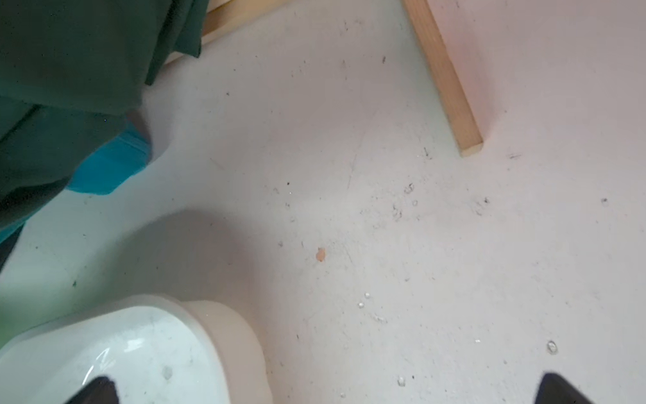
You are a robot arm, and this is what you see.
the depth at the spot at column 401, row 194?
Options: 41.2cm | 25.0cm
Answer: 25.0cm
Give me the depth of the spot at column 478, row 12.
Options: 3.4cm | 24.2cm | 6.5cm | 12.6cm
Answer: 24.2cm
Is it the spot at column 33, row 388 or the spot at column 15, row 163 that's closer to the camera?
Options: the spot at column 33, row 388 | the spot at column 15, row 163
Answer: the spot at column 15, row 163
